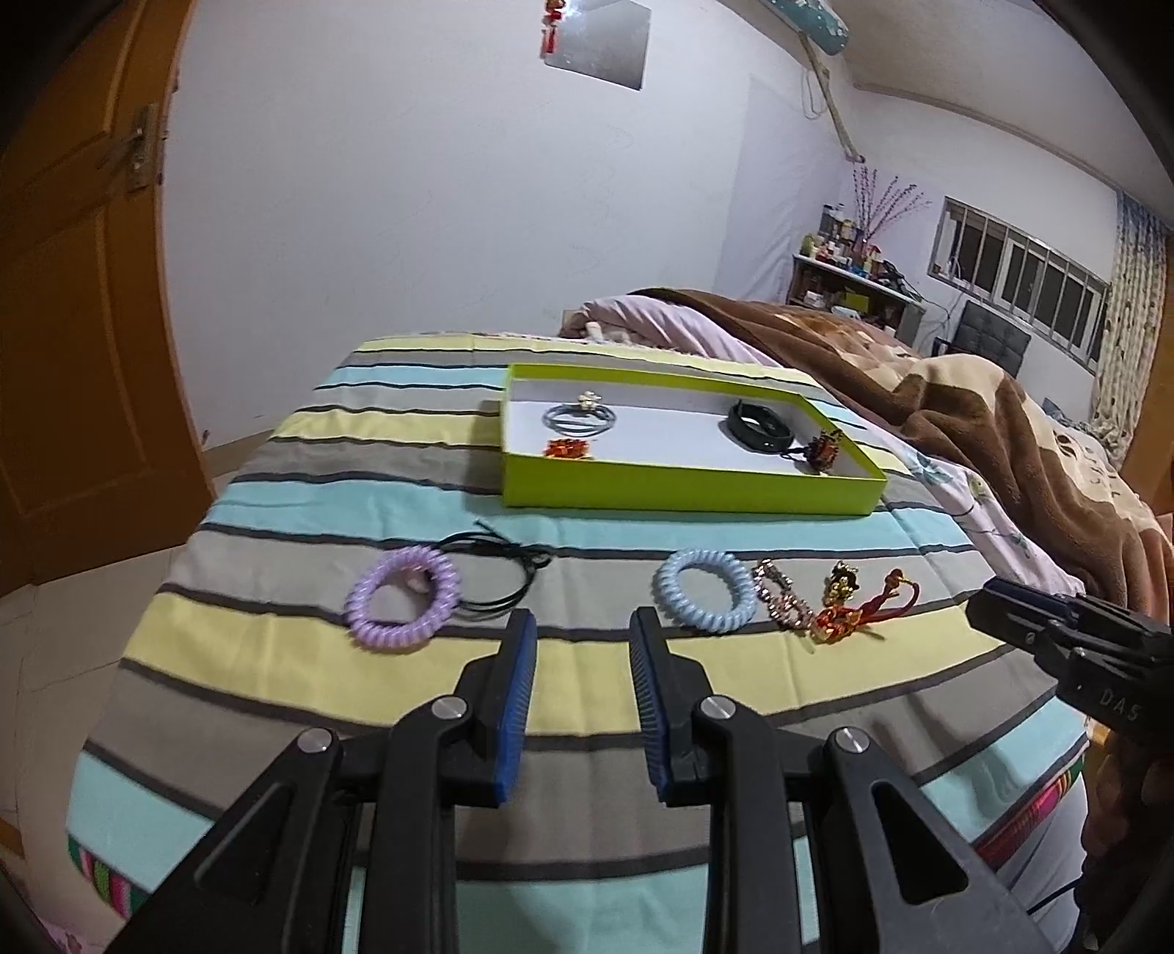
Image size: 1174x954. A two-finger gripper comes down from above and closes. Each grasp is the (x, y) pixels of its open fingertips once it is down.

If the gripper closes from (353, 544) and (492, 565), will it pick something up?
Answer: No

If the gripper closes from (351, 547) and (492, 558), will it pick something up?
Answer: No

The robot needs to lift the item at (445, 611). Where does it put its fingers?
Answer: [[336, 614], [481, 583]]

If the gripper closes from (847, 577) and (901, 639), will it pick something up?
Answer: Yes

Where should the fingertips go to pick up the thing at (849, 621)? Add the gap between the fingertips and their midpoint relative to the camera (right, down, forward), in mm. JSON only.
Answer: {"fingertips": [[831, 583], [878, 654]], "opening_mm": 52, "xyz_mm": [148, 61, 205]}

